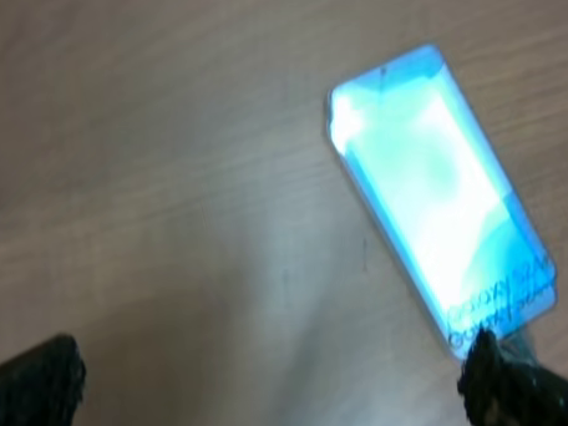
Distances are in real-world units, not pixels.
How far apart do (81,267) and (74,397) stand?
5.35 inches

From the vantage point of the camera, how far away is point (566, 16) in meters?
0.265

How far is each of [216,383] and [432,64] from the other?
0.727ft

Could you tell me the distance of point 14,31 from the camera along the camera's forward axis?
22.5 centimetres

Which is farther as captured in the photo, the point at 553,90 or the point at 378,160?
the point at 553,90

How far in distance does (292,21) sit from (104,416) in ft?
0.801

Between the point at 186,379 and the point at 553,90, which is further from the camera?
the point at 553,90

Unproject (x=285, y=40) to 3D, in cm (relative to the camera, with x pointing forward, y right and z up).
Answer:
(24.2, 0.1, 10.3)

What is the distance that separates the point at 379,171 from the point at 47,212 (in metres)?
0.183

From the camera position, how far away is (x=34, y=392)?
0.253 feet

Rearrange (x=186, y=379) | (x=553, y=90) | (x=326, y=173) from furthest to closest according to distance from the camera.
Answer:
(x=553, y=90), (x=326, y=173), (x=186, y=379)

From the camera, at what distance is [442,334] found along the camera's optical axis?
0.733 feet

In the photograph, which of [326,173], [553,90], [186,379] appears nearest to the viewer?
[186,379]

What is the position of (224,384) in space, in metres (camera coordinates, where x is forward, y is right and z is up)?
(0.214, -0.032, -0.091)

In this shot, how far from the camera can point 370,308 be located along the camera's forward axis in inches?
8.94

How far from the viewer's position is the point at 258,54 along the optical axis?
23.8 centimetres

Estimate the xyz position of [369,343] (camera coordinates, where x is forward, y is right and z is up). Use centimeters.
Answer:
(22.5, 4.7, -7.2)

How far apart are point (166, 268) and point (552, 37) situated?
282 millimetres

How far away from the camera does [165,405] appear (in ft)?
0.688

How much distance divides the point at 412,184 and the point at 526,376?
16.3 centimetres

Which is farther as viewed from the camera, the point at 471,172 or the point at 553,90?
the point at 553,90

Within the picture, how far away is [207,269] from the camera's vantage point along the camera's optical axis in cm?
22.0

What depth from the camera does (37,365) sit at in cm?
7.8
